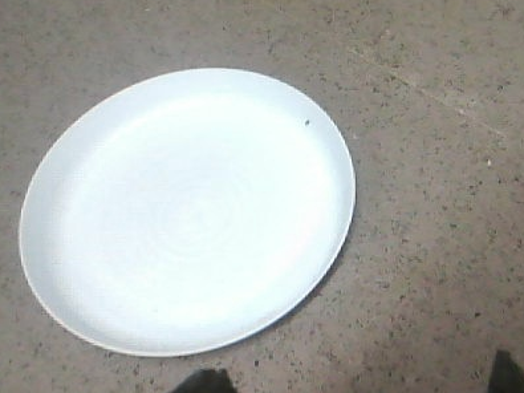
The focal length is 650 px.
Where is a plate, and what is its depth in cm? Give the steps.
Position in the image: (187, 211)
Edge pixels: (32, 290), (340, 135)
Size in pixels = sqrt((340 - 32)^2 + (290 - 135)^2) = 345 px
Physical size: about 18.2 cm
Depth = focal length * physical size / size in pixels = 650 * 18.2 / 345 = 34.3 cm
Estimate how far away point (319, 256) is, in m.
0.345
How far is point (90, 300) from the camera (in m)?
0.347
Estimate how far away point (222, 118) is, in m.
0.396
